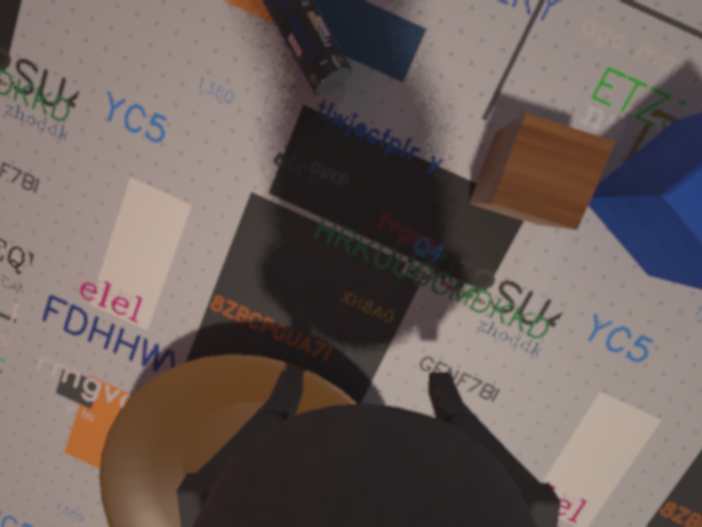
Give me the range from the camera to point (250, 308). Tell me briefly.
17.6 centimetres from the camera.
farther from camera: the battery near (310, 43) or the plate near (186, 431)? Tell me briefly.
the plate
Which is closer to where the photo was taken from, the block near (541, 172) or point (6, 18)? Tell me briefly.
The block near (541, 172), it seems.
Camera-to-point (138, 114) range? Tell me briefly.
16.5 centimetres.
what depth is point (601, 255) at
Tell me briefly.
Approximately 15.9 centimetres.
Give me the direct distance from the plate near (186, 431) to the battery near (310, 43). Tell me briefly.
Somewhere around 19.0 centimetres.
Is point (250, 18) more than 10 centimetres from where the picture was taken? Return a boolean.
True
